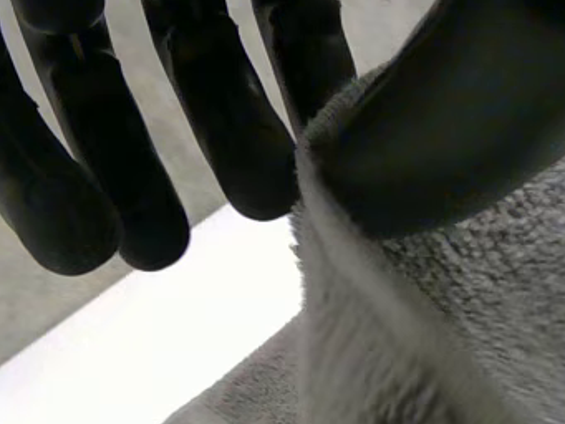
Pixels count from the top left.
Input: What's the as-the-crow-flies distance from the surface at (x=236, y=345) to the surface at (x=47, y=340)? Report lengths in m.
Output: 0.231 m.
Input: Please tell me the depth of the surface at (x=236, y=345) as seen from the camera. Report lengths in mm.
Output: 498 mm.
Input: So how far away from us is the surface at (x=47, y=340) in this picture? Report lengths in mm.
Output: 621 mm.
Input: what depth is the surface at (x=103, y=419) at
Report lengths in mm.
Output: 470 mm.
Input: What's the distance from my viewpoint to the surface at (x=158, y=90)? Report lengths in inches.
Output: 28.0 in.
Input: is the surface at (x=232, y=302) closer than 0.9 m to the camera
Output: Yes.
